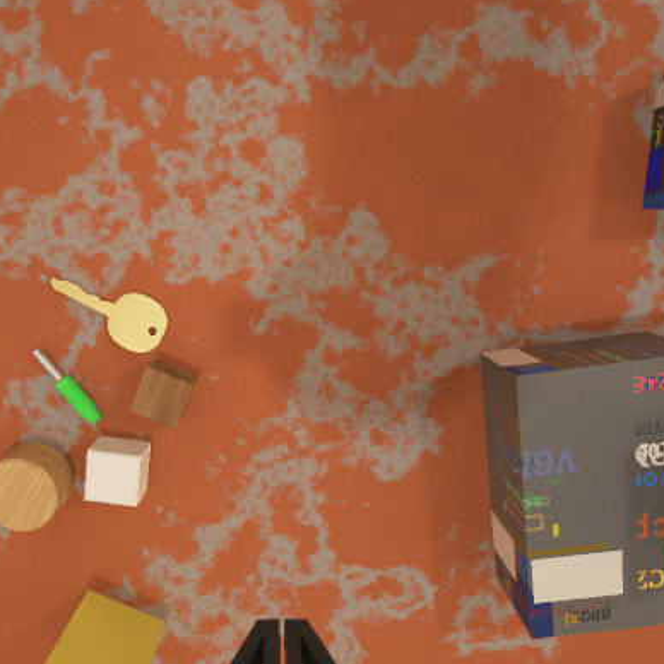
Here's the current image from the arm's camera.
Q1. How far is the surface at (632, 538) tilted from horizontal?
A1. 0°

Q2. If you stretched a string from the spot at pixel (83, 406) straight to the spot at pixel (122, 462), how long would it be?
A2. 34 millimetres

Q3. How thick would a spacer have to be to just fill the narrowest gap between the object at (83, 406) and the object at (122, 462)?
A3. 7 millimetres

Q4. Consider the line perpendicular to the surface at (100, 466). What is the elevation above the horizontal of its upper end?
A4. 90°

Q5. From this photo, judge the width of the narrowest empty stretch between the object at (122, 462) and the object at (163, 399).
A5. 17 millimetres

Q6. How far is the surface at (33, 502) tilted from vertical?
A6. 90°

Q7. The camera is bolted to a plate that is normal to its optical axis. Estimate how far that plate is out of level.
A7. 8°

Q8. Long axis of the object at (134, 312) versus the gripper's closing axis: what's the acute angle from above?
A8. 28°

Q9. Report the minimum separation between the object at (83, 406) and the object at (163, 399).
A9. 19 millimetres

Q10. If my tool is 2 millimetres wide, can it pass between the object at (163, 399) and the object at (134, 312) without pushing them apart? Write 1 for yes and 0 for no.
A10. 1

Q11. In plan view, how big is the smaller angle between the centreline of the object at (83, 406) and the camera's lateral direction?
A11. 52°

